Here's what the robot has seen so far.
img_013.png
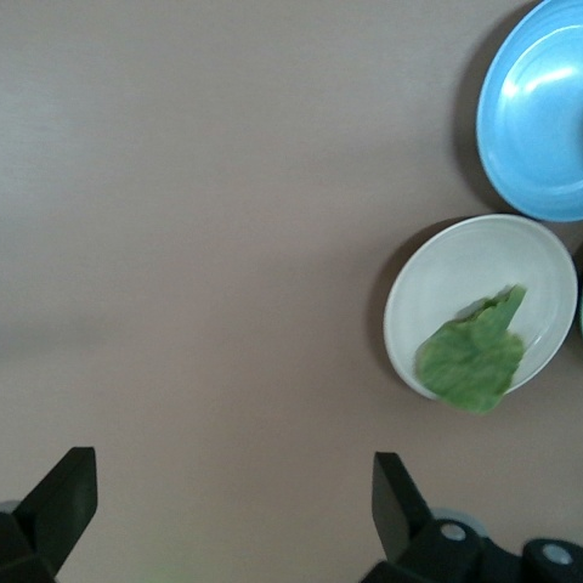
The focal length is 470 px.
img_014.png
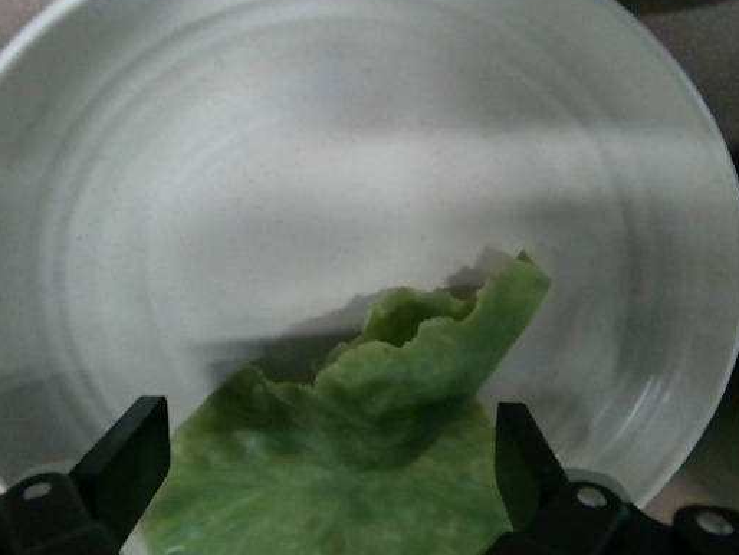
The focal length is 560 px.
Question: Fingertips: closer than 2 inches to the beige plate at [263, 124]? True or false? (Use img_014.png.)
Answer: false

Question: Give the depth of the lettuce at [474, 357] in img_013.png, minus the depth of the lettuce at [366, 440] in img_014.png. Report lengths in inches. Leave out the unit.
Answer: 13.4

